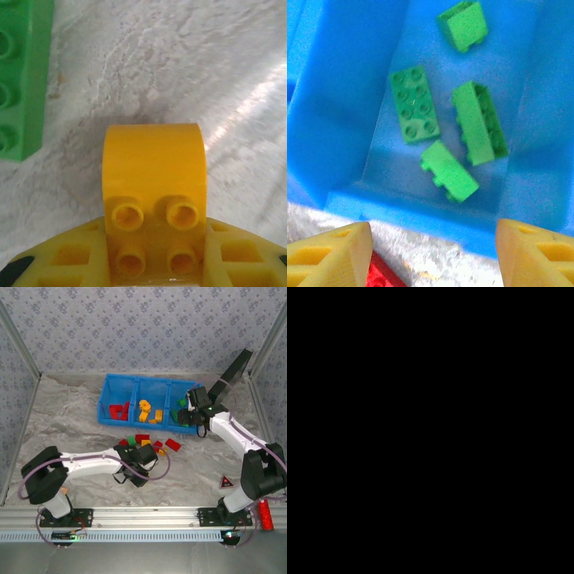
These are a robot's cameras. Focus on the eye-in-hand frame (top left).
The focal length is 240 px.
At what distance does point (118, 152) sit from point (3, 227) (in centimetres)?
8.5

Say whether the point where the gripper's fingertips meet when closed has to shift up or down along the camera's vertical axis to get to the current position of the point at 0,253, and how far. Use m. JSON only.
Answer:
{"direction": "down", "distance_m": 0.020}

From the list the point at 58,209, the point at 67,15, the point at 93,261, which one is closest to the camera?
the point at 93,261

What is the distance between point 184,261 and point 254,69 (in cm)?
8.2

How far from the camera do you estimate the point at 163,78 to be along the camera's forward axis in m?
0.099

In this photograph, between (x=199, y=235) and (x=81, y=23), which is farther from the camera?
(x=81, y=23)

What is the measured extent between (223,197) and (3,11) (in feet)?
0.376

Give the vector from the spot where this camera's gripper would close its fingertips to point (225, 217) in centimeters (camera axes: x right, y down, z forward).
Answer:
(3.7, 0.3, 2.4)

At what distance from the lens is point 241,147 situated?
0.354 feet

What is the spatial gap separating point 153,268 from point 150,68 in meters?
0.074

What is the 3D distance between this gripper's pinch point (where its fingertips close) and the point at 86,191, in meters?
0.038

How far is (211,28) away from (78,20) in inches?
2.11

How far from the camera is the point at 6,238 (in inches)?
4.59

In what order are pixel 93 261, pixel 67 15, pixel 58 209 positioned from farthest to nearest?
pixel 58 209, pixel 67 15, pixel 93 261

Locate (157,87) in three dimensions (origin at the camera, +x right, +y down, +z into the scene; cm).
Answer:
(0.6, -2.4, 10.0)

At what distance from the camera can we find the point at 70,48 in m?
0.095

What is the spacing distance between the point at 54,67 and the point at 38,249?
0.225 feet

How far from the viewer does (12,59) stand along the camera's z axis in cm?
7.8

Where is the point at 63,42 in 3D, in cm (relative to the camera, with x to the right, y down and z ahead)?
(-3.2, -4.1, 9.4)

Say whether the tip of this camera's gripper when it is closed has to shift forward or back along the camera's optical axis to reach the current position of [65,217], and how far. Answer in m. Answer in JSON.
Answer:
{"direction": "forward", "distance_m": 0.022}

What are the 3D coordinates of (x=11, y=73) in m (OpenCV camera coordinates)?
(-0.044, -0.023, 0.079)

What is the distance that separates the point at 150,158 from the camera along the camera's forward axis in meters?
0.068

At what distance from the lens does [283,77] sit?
100 mm

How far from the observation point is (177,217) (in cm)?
6.7

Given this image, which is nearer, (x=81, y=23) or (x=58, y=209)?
(x=81, y=23)

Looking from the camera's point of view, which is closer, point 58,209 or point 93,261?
point 93,261

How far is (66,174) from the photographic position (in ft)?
0.357
